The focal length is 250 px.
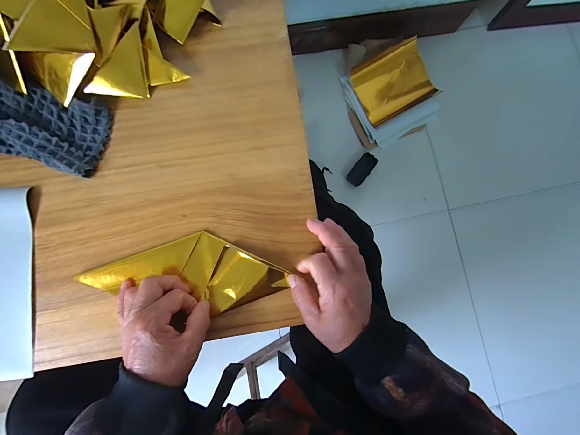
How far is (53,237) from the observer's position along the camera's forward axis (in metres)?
0.29

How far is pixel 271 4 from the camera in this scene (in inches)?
12.94

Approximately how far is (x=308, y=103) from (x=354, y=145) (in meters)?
0.20

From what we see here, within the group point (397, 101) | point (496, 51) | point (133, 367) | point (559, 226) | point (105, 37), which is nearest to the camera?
point (133, 367)

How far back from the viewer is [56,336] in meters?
0.28

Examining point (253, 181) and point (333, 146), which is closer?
point (253, 181)

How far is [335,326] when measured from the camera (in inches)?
9.84

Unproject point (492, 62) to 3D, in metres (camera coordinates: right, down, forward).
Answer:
(0.740, -0.566, 0.920)

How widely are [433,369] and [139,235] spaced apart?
34.7 centimetres

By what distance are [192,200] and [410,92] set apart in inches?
30.44

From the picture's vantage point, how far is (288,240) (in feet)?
1.00

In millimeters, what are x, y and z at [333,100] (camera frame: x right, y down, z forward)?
(140, -378, 810)

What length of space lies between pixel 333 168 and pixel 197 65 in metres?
0.53

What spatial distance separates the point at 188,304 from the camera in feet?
0.91

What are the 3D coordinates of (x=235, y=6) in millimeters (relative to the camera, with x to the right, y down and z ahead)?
(-71, -277, 330)

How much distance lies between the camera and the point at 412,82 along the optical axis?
79.1 cm

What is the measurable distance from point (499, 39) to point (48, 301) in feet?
4.47

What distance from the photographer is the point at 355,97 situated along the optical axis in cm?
79.3

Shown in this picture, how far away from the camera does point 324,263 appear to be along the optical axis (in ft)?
0.86

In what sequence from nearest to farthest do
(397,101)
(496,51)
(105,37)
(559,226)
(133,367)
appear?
(133,367), (105,37), (397,101), (496,51), (559,226)

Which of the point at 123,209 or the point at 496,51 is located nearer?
the point at 123,209

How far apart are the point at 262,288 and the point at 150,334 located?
12.0 cm

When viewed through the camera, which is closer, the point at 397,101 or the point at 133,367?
the point at 133,367
